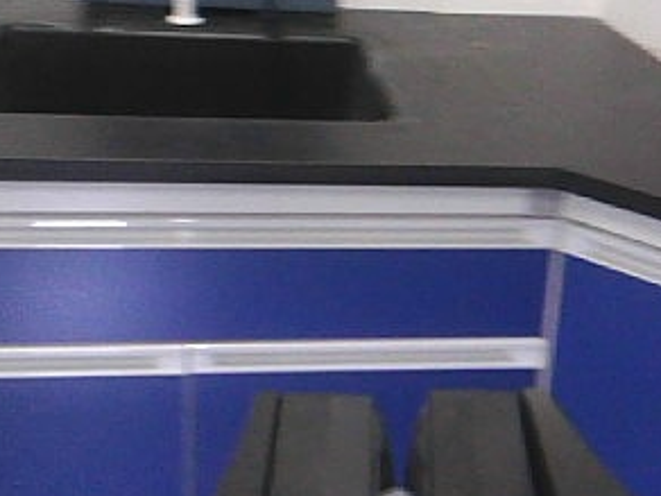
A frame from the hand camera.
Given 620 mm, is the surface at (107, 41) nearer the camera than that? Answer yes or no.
No
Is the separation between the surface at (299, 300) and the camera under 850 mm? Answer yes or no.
No
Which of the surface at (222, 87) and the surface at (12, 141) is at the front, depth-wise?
The surface at (12, 141)
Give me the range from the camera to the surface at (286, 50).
Around 1556 mm
